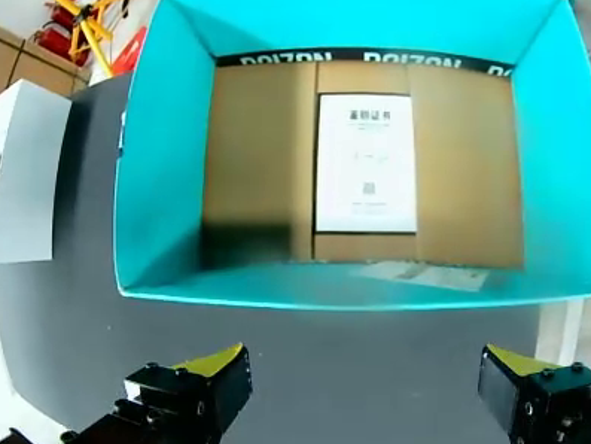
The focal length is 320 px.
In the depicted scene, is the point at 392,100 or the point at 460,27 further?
the point at 392,100

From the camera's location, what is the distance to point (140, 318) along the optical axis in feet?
1.32

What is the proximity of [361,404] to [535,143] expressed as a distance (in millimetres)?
373

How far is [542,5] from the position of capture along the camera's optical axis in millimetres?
181

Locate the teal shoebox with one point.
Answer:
(167, 142)

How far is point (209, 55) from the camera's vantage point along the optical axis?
35.5 cm

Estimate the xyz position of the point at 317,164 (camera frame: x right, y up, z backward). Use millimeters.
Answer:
(24, 65, -352)

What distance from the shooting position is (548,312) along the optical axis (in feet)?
0.94

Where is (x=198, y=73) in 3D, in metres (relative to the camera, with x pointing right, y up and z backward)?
(-0.126, 0.178, -0.342)

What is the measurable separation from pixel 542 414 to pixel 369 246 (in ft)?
0.94

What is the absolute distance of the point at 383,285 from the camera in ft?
0.74

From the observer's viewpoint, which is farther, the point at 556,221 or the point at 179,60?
the point at 179,60

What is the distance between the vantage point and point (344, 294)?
0.20 m

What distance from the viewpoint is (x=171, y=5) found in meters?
0.26

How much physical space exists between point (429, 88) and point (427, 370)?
339 mm

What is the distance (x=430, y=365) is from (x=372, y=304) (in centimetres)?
21.1

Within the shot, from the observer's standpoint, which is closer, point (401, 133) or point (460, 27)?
point (460, 27)

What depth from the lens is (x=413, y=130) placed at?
331mm
